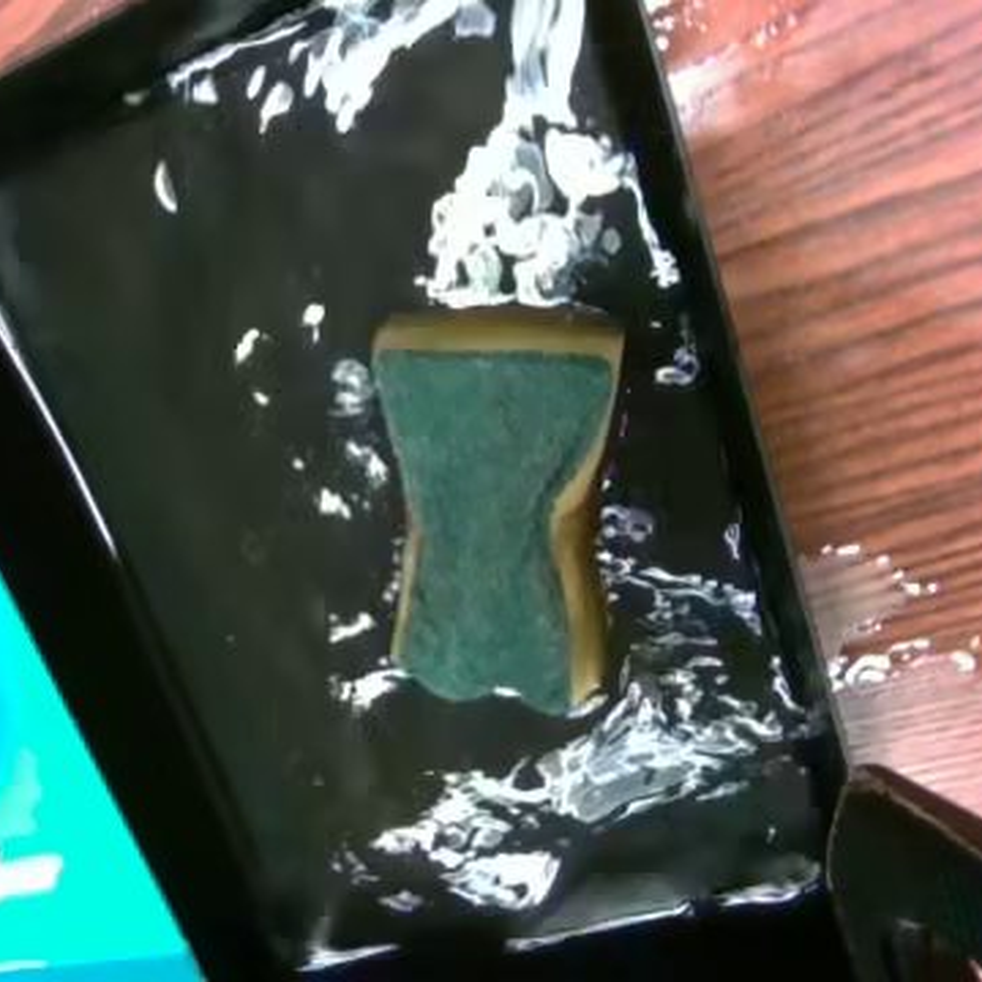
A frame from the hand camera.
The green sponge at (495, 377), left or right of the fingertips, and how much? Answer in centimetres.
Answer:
1.9 centimetres right.
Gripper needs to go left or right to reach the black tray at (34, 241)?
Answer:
Left.
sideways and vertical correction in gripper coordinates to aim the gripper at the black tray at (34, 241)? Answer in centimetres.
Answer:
9.9 centimetres left / 3.3 centimetres up.
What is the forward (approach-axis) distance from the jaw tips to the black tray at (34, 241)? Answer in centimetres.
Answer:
16.8 centimetres.
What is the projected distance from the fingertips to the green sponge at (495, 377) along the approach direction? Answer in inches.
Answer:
4.4 inches.
